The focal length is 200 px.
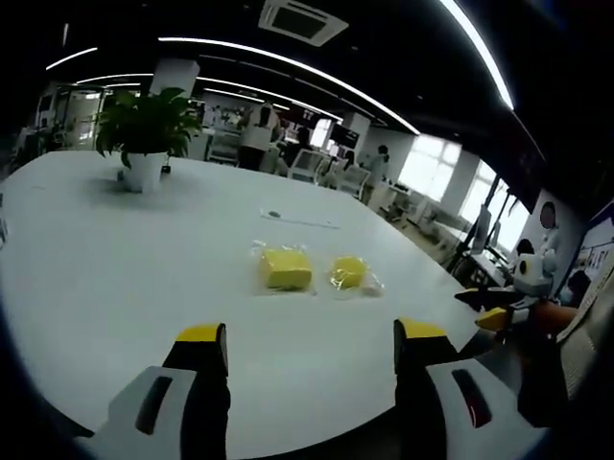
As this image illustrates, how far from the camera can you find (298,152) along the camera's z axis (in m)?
2.606

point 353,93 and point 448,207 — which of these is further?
point 353,93

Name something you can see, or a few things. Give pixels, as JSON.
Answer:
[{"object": "white counter", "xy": [115, 278]}]

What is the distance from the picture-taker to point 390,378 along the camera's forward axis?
0.796 feet

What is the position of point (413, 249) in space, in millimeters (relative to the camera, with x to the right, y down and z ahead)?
(473, 88, 846)

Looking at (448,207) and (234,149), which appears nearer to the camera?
(234,149)

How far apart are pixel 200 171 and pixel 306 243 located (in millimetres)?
656

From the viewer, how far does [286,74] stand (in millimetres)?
4201

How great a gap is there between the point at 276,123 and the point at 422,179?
13.767 feet

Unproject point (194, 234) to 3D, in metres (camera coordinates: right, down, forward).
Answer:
(-0.265, 0.009, 0.409)

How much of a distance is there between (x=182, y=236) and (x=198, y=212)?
13.2 centimetres

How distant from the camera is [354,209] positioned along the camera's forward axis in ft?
3.594

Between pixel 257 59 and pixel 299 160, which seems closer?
pixel 299 160

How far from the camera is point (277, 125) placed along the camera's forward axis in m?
2.689

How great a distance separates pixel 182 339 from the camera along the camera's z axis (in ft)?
0.247

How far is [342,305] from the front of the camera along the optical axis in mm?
380

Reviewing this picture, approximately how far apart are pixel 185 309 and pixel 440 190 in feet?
18.281

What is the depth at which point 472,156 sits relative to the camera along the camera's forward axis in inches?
141.91
